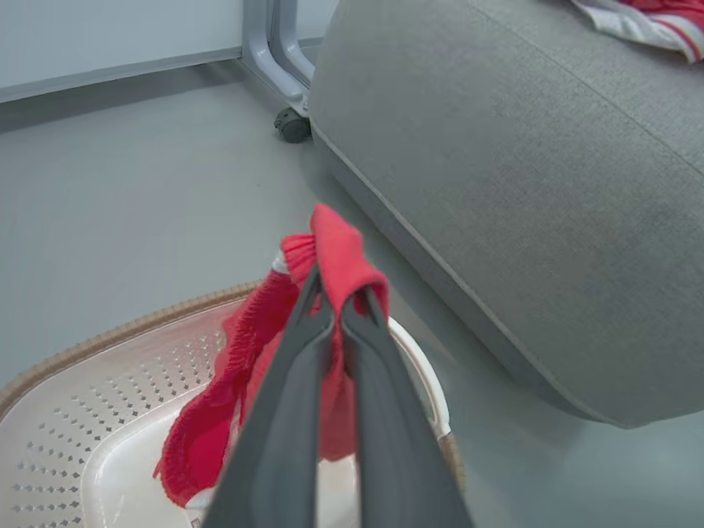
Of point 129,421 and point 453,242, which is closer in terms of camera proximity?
point 129,421

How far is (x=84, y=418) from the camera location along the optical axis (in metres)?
0.26

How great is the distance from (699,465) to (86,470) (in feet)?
2.42

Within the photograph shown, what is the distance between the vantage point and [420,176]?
38.9 centimetres

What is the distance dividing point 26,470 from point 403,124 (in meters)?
0.42

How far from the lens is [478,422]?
0.45m

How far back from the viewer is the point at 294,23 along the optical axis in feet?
2.10

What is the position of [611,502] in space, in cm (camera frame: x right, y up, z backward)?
(30.6, -28.1, -43.5)

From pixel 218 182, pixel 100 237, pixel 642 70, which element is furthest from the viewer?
pixel 218 182

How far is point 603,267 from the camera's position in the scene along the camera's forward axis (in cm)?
29.7

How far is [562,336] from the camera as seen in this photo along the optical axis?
1.133 feet

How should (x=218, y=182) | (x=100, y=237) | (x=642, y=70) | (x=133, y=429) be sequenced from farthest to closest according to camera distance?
1. (x=218, y=182)
2. (x=100, y=237)
3. (x=133, y=429)
4. (x=642, y=70)

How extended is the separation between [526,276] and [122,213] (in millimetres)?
493

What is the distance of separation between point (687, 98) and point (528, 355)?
0.26 metres

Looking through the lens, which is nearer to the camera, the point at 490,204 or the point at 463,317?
the point at 490,204

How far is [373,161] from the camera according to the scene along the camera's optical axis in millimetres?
434

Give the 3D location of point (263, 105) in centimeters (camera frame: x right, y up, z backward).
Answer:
(-16.9, 30.5, -67.1)

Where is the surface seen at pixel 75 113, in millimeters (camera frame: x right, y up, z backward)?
(-443, 243, -531)

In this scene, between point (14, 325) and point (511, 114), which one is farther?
point (14, 325)

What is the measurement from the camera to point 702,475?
49.3 centimetres

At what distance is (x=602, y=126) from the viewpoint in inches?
10.94

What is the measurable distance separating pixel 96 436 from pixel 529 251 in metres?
0.41

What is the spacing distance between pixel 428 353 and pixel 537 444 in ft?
0.54
